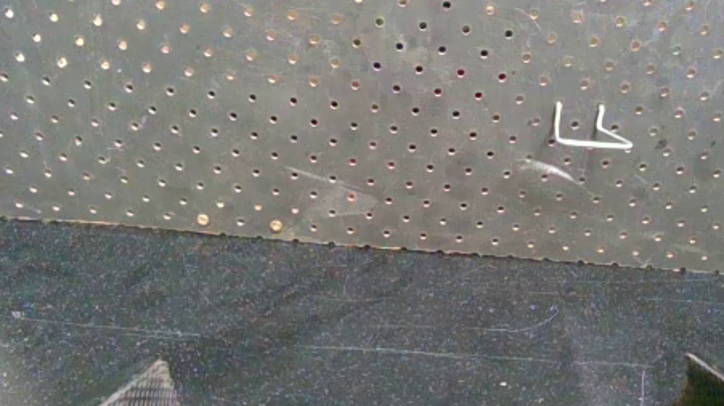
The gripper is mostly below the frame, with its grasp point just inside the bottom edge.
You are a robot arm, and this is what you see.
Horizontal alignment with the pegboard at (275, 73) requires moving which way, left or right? Hmm, left.
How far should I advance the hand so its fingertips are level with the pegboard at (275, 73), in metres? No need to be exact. 0.25 metres or so.
